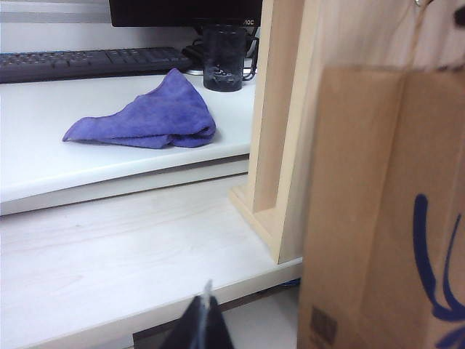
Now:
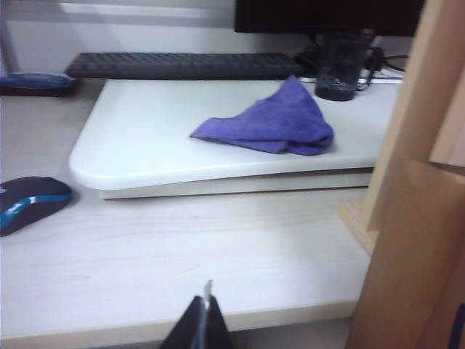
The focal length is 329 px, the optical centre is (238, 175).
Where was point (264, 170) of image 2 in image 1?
[148, 167]
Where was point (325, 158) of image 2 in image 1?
[211, 148]
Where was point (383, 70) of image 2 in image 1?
hidden
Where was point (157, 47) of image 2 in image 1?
[29, 46]
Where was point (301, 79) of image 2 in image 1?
[190, 72]
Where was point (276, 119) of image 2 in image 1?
[156, 114]
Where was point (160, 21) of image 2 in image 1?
[28, 18]
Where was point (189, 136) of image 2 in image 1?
[63, 140]
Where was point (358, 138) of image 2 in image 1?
[242, 126]
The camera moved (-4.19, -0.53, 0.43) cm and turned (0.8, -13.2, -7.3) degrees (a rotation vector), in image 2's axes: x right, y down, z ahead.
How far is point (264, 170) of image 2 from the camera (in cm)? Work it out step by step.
Match in image 1: (148, 167)
Lens distortion: small
Corrected for the turn = (148, 167) rotated by (-0.8, 13.2, 7.3) degrees = (227, 166)
Disparity in x = 227 - 264 = -37 px
Pixels from centre = 227 - 238 = -11 px
Depth = (focal length · move right - pixels from centre · move ahead) / disparity = (329 · (-4.19) - (-11) · 0.43) / (-37) = (-1378.51 - (-4.73)) / (-37) = -1373.78 / (-37) = 37.1 cm
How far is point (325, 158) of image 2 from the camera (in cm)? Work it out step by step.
Match in image 1: (211, 148)
Lens distortion: small
Corrected for the turn = (211, 148) rotated by (-0.8, 13.2, 7.3) degrees = (290, 154)
Disparity in x = 290 - 325 = -35 px
Pixels from centre = 290 - 238 = 52 px
Depth = (focal length · move right - pixels from centre · move ahead) / disparity = (329 · (-4.19) - 52 · 0.43) / (-35) = (-1378.51 - 22.36) / (-35) = -1400.87 / (-35) = 40.0 cm
